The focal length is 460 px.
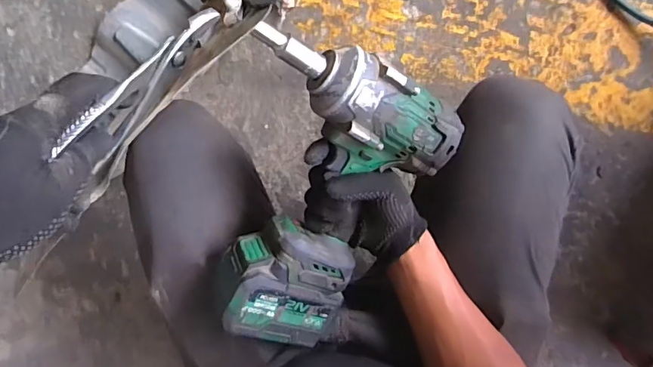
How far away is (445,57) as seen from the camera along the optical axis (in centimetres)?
78.4

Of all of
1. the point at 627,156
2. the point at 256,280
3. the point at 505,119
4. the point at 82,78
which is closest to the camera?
the point at 82,78

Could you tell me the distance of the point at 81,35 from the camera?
0.880 meters

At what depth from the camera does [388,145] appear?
1.363 ft

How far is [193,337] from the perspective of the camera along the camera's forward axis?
513mm

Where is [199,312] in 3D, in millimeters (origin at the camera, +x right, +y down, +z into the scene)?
(-140, 143, 506)

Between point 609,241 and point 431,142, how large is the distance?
54.0 cm

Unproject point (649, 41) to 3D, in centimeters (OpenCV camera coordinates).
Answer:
(52.2, -23.0, 73.8)

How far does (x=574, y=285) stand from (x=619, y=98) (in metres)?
0.329

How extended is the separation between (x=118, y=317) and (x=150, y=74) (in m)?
0.776

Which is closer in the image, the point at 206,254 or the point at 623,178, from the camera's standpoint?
the point at 206,254

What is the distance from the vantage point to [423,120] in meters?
0.411

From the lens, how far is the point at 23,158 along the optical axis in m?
0.245

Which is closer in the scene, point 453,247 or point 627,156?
point 453,247

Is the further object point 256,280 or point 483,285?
point 483,285

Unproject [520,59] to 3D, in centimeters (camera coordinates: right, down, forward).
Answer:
(32.5, -20.8, 76.4)

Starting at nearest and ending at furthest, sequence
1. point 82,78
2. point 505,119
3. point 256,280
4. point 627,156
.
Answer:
point 82,78, point 256,280, point 505,119, point 627,156

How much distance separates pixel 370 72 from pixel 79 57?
74.1 centimetres

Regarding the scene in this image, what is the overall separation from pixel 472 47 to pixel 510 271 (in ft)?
1.449

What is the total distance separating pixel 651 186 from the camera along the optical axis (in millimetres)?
754

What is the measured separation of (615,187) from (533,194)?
0.392 meters

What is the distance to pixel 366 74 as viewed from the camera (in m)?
0.378

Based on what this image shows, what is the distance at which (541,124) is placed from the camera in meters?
0.480
